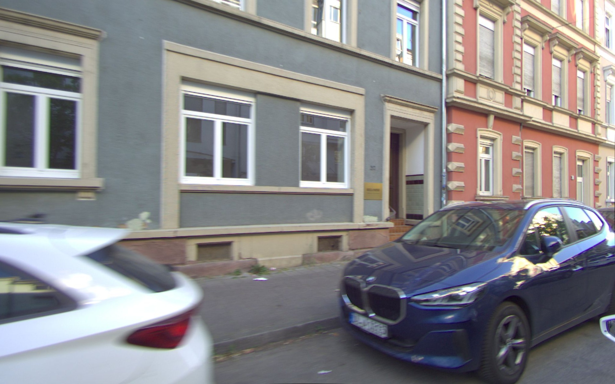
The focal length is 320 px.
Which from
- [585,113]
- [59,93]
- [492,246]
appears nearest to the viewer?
[492,246]

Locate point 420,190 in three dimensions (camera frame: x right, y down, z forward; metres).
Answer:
(3.17, -0.11, 9.02)

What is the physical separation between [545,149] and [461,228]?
1080cm

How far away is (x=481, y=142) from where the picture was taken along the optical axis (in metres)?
10.3

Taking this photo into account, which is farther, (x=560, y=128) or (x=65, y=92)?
(x=560, y=128)

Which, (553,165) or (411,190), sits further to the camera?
(553,165)

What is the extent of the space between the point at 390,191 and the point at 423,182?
3.27 ft

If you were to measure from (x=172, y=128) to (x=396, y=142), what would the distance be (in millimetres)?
6526

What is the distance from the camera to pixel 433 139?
9.05m

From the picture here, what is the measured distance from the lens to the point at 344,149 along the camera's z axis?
25.3 ft

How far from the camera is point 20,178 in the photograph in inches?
174

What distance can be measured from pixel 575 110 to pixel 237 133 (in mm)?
15512

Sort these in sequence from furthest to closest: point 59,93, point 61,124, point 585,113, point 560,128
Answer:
point 585,113, point 560,128, point 61,124, point 59,93

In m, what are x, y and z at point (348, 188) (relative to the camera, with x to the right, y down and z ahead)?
(0.91, -0.13, 7.44)

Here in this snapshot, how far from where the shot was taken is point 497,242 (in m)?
3.23

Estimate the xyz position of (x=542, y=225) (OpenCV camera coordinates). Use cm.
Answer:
(295, 38, 399)

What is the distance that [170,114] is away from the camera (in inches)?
215

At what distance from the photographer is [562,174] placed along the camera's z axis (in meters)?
13.3

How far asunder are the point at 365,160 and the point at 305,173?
3.98m

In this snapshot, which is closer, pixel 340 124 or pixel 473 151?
pixel 340 124

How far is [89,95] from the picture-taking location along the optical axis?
488 centimetres

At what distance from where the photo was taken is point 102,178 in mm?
4968

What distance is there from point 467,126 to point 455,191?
6.55 feet
